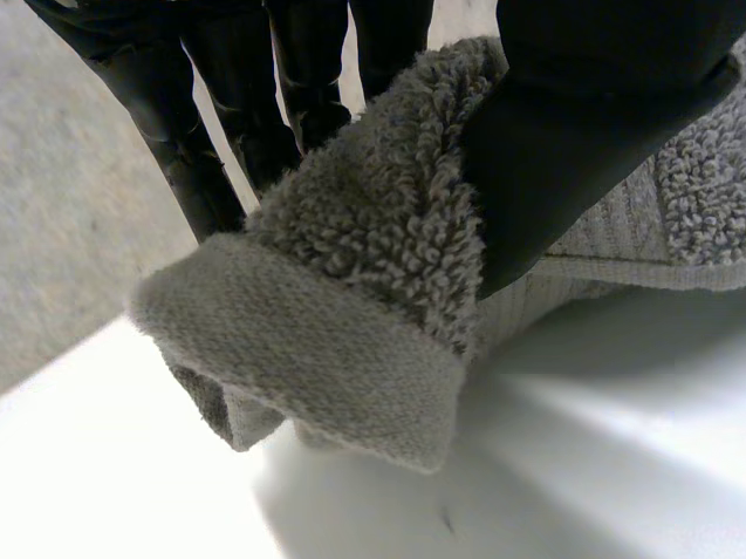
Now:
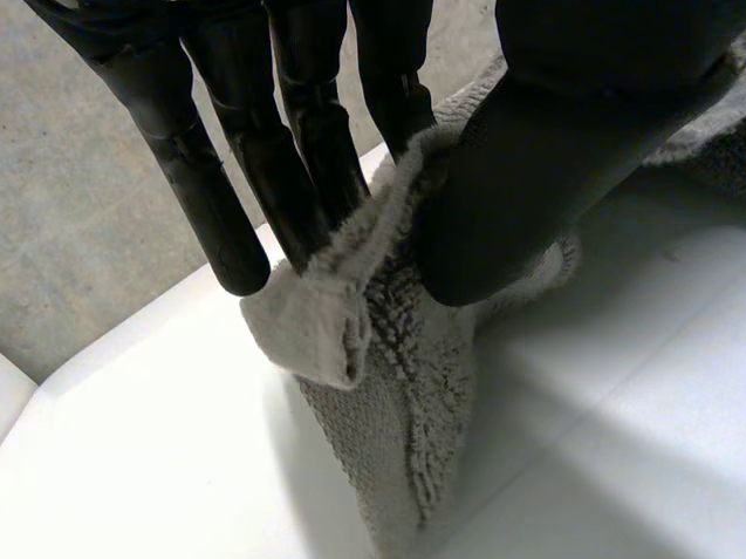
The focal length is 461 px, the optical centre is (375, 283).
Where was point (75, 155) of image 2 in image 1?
out of view
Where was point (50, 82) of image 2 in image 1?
out of view
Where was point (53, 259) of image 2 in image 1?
out of view
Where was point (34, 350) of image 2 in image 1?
out of view
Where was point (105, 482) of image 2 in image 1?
out of view
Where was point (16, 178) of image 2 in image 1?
out of view
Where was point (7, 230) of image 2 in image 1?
out of view
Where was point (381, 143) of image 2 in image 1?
hidden
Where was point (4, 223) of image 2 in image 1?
out of view
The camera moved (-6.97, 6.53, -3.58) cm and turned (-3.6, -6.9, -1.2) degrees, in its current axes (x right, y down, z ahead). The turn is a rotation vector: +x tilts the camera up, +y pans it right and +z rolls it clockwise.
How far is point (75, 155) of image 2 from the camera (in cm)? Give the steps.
In image 1: out of view, so can't triangulate
Depth ≈ 52.2 cm
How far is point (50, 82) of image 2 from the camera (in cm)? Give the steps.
In image 1: out of view, so can't triangulate
Depth ≈ 49.8 cm
